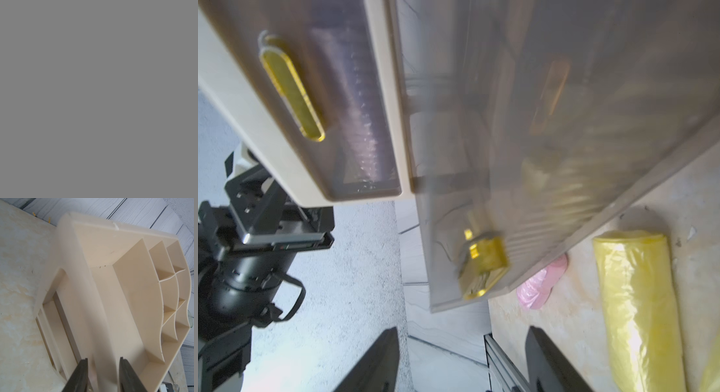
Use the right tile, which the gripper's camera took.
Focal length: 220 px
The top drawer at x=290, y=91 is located 5.9 in from the end effector's fingertips.
